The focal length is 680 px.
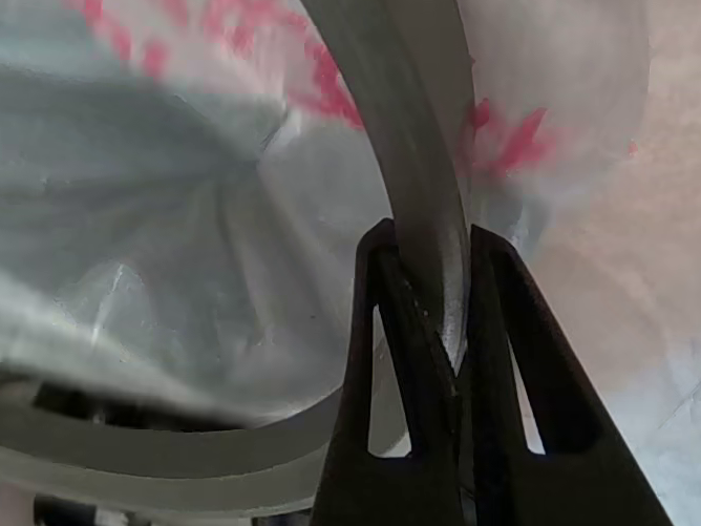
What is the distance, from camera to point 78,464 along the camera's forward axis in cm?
20.3

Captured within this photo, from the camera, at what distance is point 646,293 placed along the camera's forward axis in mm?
548

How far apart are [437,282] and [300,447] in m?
0.077

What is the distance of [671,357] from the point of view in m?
0.605

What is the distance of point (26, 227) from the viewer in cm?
20.8

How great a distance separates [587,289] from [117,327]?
450 mm

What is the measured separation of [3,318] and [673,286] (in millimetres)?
490

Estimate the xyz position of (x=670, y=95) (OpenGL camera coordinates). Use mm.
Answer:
(196, 103, -402)

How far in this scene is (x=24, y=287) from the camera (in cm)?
20.6

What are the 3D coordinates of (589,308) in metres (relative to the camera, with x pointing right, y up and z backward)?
(0.210, -0.040, -0.580)

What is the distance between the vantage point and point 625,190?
471 mm

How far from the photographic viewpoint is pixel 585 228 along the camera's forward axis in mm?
507

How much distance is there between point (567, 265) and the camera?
0.544 metres

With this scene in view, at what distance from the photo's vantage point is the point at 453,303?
113mm

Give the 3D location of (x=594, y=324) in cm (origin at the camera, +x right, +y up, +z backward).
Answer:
(22.0, -5.6, -59.6)
